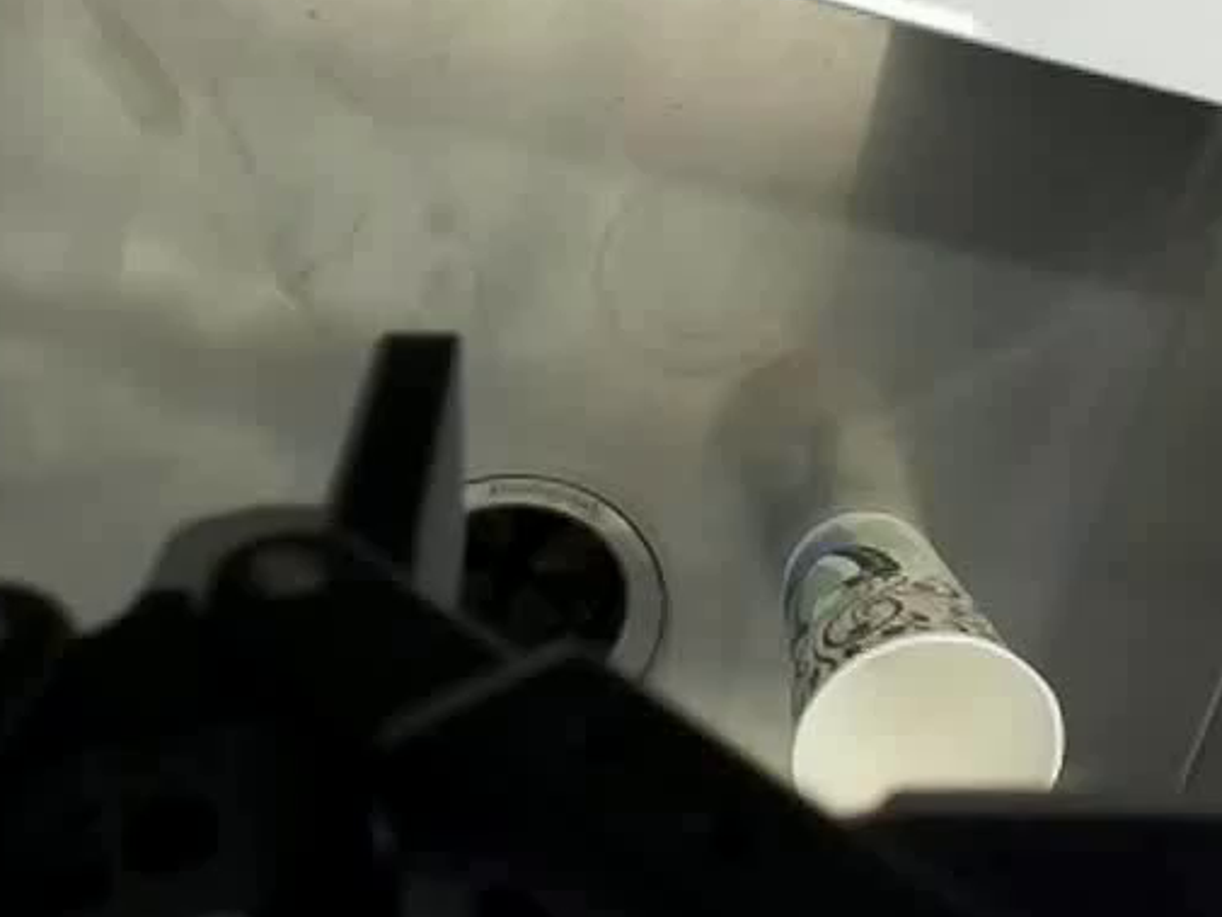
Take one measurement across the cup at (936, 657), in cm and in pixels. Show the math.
Physical size ≈ 7.4 cm
Edge pixels: (791, 662), (1016, 655)
Apparent size = √((1016 - 791)² + (662 - 655)²) = 225 px
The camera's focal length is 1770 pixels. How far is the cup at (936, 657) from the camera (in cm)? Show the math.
Distance = focal length · physical size / apparent size = 1770 · 7.4 / 225 = 58.2 cm
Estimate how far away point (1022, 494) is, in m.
0.674
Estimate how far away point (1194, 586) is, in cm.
69.2
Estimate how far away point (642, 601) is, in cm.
67.7
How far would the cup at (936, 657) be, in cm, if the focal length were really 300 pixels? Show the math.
Distance = focal length · physical size / apparent size = 300 · 7.4 / 225 = 9.9 cm
